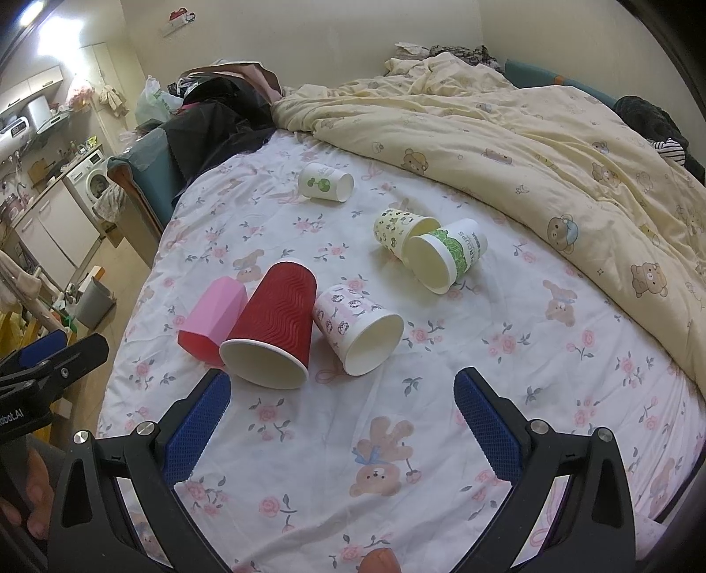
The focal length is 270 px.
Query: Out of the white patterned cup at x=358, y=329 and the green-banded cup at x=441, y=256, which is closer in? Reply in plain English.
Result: Of the white patterned cup at x=358, y=329 and the green-banded cup at x=441, y=256, the shallower in depth is the white patterned cup.
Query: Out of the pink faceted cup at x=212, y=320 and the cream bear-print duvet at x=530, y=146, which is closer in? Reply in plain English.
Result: Of the pink faceted cup at x=212, y=320 and the cream bear-print duvet at x=530, y=146, the shallower in depth is the pink faceted cup.
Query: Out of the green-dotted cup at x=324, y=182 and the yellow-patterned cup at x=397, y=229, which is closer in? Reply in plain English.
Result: Of the green-dotted cup at x=324, y=182 and the yellow-patterned cup at x=397, y=229, the shallower in depth is the yellow-patterned cup.
